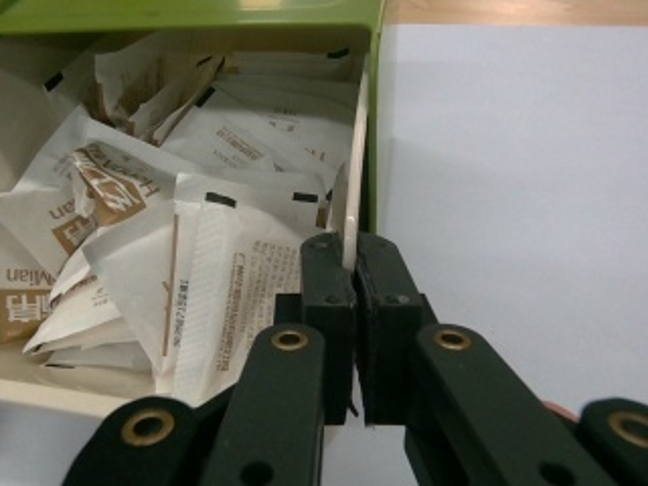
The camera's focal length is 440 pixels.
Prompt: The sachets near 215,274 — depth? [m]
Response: I'd estimate 0.116 m.

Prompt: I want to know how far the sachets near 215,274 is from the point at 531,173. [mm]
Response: I'd say 196 mm.

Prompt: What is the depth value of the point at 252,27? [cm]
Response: 10.1 cm from the camera.

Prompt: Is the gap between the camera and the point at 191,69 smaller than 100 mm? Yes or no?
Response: No

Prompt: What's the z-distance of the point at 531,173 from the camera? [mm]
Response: It's about 243 mm away.

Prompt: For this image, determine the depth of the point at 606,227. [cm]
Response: That's 21.7 cm.

